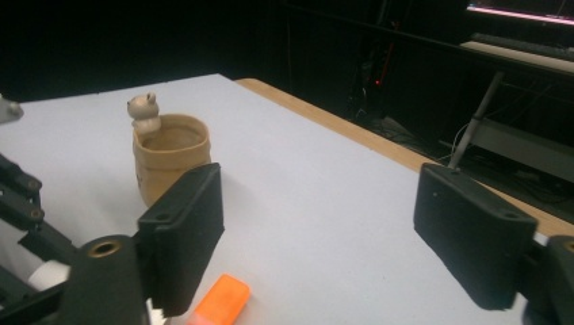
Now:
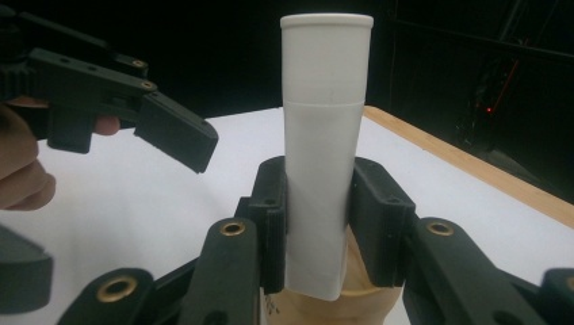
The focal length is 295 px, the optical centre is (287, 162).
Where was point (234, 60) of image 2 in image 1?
[133, 44]
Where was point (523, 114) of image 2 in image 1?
[401, 84]
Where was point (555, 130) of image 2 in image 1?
[422, 96]
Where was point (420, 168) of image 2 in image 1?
[272, 117]
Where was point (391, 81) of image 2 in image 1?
[289, 60]
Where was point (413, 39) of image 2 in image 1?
[303, 22]
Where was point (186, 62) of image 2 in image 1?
[80, 48]
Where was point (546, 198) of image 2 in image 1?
[357, 131]
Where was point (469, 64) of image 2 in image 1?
[350, 43]
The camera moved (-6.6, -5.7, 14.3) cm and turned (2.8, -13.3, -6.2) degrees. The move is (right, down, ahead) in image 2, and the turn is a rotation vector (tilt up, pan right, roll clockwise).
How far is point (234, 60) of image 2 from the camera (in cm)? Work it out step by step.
Same point in image 1: (133, 44)
Lens distortion: small
Without the rotation = (133, 44) rotated by (-2.8, 13.3, 6.2) degrees = (225, 58)
Disparity in x = 225 − 234 = -9 px, too small to triangulate
Depth ≈ 99.4 cm
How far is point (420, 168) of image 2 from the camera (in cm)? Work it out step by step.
Same point in image 1: (272, 117)
Lens distortion: small
Without the rotation = (272, 117) rotated by (-2.8, 13.3, 6.2) degrees = (345, 133)
Disparity in x = 345 − 420 = -75 px
Pixels from centre = 345 − 287 = 58 px
Depth = (focal length × move right − pixels from centre × move ahead) ÷ disparity = (295 × (-6.6) − 58 × 14.3) ÷ (-75) = (-1947 − 829.4) ÷ (-75) = -2776.4 ÷ (-75) = 37.0 cm
